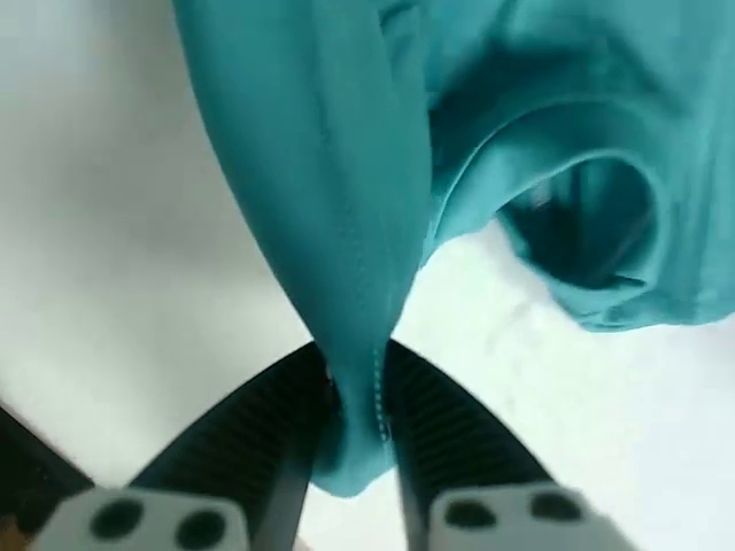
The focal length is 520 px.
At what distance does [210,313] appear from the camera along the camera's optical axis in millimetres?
198

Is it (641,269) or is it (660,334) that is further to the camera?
(660,334)

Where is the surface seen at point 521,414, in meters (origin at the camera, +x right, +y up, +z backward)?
(0.065, -0.059, -0.212)

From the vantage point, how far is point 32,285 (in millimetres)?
195

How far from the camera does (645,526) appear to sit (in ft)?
0.770

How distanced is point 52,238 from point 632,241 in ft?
0.638

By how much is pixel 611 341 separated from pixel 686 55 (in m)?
0.102

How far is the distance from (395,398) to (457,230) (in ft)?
0.219

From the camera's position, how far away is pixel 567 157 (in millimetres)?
143

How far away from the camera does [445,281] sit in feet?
0.626

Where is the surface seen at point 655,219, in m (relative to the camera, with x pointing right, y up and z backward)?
(0.086, 0.014, -0.153)

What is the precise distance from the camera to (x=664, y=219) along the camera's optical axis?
155mm

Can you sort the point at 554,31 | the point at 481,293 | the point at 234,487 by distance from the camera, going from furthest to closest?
the point at 481,293 > the point at 554,31 > the point at 234,487

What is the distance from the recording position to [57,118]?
0.172 m

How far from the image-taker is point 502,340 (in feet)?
0.654

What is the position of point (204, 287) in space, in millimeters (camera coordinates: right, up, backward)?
(-58, -7, -194)

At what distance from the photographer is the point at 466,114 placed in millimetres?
151

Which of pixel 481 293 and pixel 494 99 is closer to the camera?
pixel 494 99

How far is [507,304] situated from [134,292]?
13.9cm

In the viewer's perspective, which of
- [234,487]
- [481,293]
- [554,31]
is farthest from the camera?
[481,293]

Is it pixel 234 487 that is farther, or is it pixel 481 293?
pixel 481 293

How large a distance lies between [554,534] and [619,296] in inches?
4.48

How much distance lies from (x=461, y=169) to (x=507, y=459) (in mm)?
84
